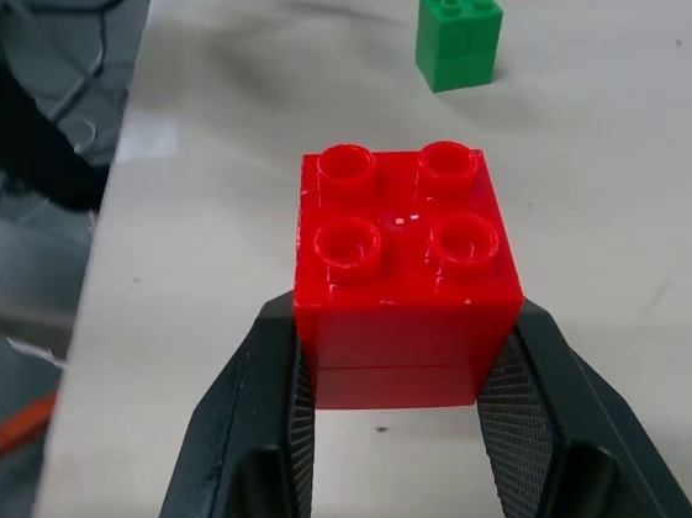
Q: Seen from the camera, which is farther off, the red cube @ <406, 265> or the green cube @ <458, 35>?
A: the green cube
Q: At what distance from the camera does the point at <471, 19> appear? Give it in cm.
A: 21.3 cm
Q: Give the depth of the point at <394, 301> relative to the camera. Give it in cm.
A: 6.6 cm
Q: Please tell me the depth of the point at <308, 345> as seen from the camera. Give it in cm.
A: 7.4 cm
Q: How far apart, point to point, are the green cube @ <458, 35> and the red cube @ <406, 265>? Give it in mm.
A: 185 mm
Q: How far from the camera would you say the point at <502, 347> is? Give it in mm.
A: 75 mm
